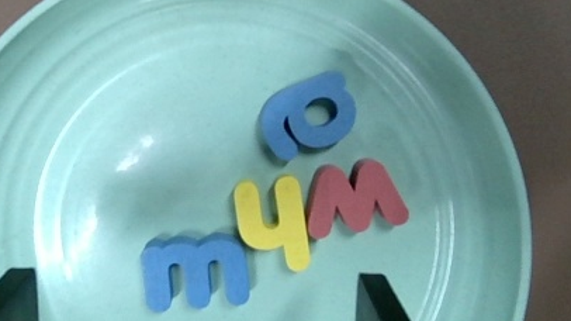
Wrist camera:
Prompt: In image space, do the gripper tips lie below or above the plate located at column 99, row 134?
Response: Below

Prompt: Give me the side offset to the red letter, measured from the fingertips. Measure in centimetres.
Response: 5.9 cm to the right

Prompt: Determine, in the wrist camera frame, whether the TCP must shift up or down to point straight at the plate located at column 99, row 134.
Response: Up

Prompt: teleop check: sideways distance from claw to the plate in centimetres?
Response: 3.8 cm to the left

